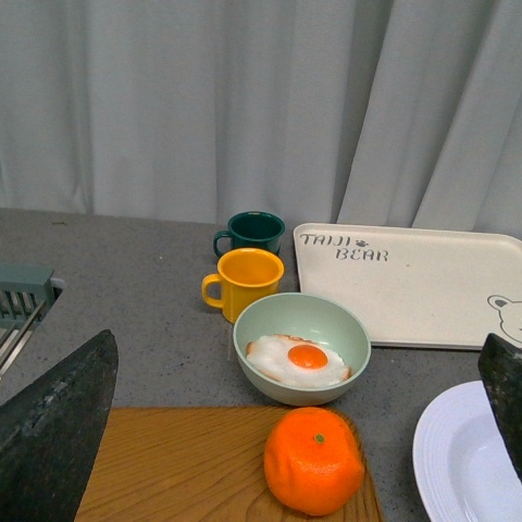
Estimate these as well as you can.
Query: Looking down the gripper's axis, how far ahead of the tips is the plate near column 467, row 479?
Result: 14.3cm
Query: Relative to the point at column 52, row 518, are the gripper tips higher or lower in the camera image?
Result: higher
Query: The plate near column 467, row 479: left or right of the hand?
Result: right
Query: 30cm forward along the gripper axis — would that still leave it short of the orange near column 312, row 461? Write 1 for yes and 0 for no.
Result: 0
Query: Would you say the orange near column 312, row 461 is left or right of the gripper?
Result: right
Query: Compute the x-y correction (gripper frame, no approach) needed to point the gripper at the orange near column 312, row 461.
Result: right: 3.1cm, then down: 20.4cm
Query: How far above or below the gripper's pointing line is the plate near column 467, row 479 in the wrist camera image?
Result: down: 26.5cm
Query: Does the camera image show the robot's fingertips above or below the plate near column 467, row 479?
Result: above
